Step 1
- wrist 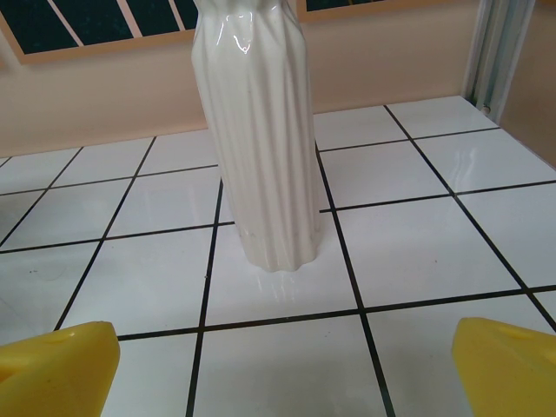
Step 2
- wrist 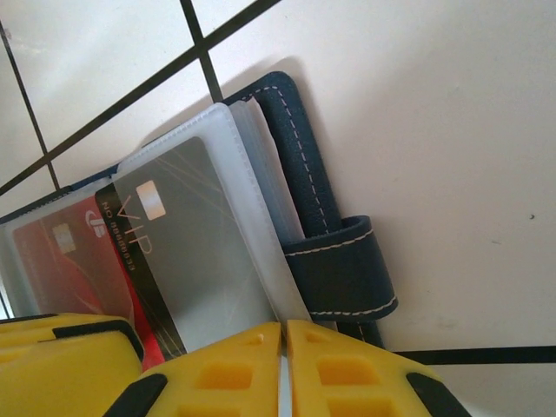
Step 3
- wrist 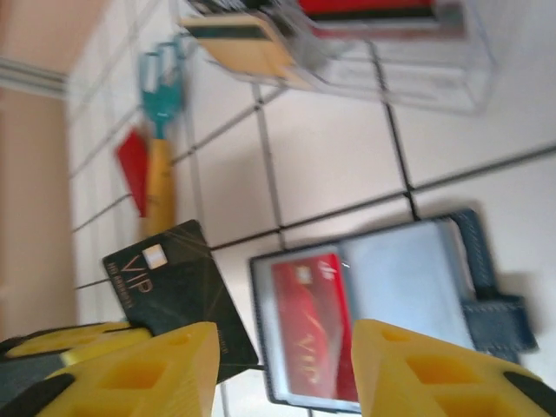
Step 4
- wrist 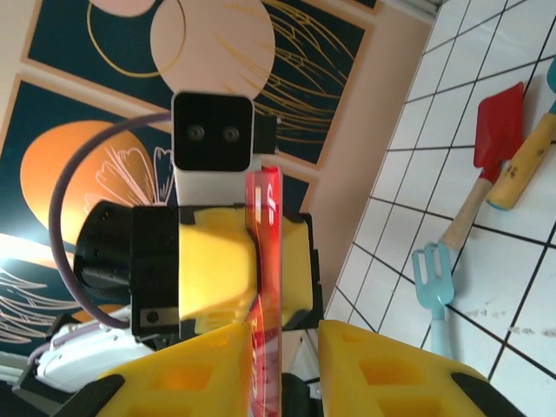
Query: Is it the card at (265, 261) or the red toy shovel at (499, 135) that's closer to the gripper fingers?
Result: card
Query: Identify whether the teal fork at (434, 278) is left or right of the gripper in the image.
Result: right
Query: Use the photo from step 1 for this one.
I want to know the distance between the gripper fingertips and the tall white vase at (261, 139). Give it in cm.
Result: 11
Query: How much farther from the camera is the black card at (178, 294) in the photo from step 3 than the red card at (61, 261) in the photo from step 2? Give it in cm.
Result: 4
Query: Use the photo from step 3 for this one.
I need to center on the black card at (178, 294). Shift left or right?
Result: left
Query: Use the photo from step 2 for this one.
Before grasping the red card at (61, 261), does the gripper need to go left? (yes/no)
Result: yes
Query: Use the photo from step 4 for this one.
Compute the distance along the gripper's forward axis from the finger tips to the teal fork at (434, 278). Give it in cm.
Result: 26
